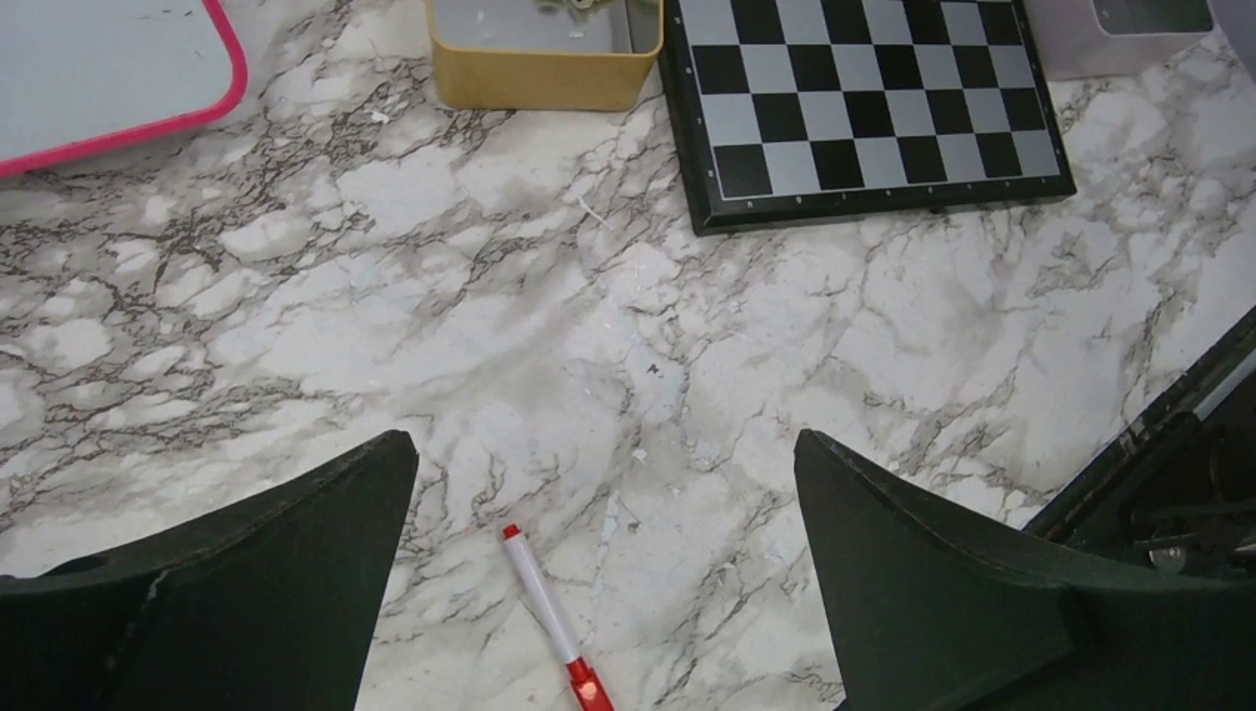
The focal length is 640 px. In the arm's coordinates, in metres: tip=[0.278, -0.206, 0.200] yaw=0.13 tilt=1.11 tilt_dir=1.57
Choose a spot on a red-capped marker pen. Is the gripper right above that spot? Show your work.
Red-capped marker pen: pixel (547, 608)
Spot straight below the gripper: (523, 478)
Offset right in the picture ≈ 0.014 m
Offset up in the picture ≈ -0.062 m
Picture right, in the arm's axes = (cos(yaw), sin(yaw)) = (cos(0.13), sin(0.13)) = (0.992, 0.130)
Picture up, in the arm's axes = (-sin(yaw), cos(yaw)) = (-0.130, 0.992)
Move = offset right × picture right + offset up × picture up = 0.014 × (0.992, 0.130) + (-0.062) × (-0.130, 0.992) = (0.022, -0.060) m
New position = tip + move = (0.278, -0.206) + (0.022, -0.060) = (0.300, -0.266) m
Distance to move = √(0.022² + (-0.060)²) = 0.064 m
Lined up (within 0.02 m)? 0.064 ≥ 0.02, so no
